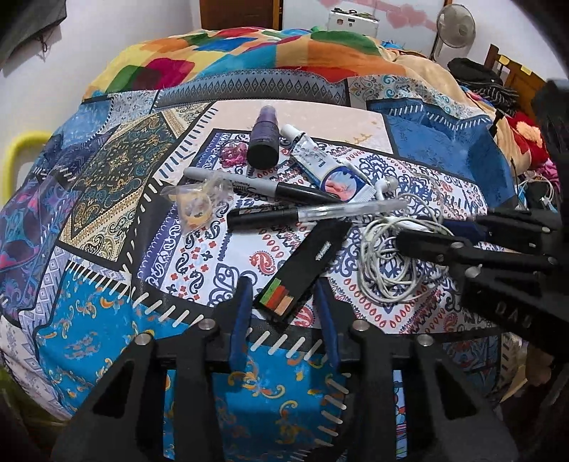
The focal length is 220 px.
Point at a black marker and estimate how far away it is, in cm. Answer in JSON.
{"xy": [263, 188], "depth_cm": 15.4}
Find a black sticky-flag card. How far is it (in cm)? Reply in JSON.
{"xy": [302, 266], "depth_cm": 12.6}
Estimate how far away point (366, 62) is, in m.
0.28
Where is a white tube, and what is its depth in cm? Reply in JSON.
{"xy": [324, 167], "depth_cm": 16.4}
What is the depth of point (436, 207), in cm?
16.2
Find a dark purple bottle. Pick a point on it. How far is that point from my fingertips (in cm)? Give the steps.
Where the fingertips would meet: pixel (284, 286), depth ≈ 13.1 cm
Dark purple bottle: pixel (265, 142), depth ≈ 15.4 cm
Forward = object depth - fingertip depth = 15.4 - 13.1 = 2.3 cm
Right of the fingertips ≈ -1.5 cm
Down from the fingertips ≈ -10.0 cm
Straight-line distance = √(forward² + right² + down²) = √(2.3² + (-1.5)² + (-10.0)²) = 10.4 cm
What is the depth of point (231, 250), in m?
0.14
